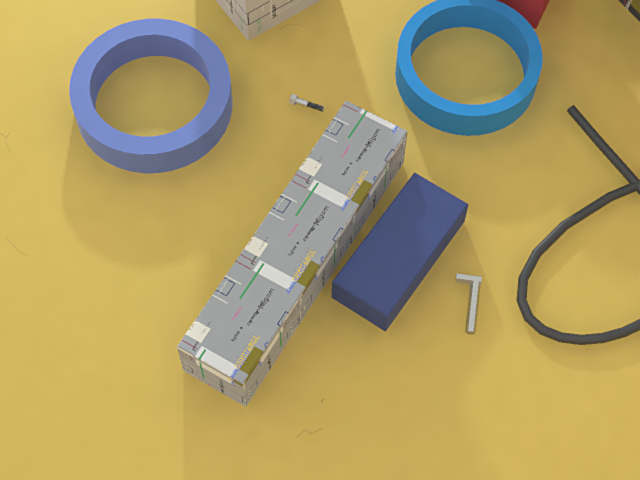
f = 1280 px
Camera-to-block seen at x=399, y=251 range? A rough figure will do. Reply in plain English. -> 75 cm from the camera.
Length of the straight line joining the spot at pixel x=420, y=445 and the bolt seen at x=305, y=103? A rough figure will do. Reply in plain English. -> About 23 cm, straight-line.
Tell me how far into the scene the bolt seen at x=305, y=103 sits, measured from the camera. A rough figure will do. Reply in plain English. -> 82 cm.
